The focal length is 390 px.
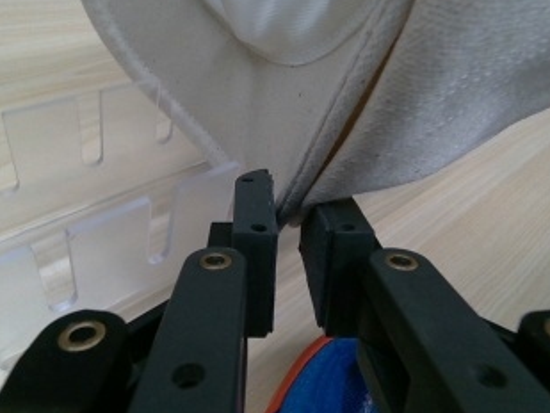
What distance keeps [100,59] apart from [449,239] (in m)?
0.281

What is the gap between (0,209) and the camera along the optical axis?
6.67 inches

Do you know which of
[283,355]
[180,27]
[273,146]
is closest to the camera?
[273,146]

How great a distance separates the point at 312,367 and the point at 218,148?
0.091 metres

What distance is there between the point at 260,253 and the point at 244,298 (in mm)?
16

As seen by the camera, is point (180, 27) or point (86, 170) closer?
point (180, 27)

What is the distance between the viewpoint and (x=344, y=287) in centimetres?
8.6

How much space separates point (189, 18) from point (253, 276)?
0.366 ft

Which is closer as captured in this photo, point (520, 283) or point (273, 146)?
point (273, 146)

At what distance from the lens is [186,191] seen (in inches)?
5.44

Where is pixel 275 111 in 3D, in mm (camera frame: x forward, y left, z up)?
(123, 0, 30)

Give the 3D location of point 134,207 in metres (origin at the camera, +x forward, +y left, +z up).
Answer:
(0.127, 0.047, 0.000)

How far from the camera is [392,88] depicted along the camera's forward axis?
7.3 centimetres

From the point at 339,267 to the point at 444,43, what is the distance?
0.047m

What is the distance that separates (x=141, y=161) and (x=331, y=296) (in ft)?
0.503

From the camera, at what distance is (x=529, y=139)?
1.159ft

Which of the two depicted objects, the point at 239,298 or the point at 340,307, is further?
the point at 340,307

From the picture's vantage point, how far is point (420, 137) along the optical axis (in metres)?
0.085

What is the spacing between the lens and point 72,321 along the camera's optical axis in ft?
0.196

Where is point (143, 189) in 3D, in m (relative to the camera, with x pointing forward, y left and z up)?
(0.215, 0.074, 0.010)

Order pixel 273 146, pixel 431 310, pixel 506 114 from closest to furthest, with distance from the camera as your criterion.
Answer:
pixel 431 310 → pixel 506 114 → pixel 273 146

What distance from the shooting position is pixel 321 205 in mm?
97

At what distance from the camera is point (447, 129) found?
0.276 ft
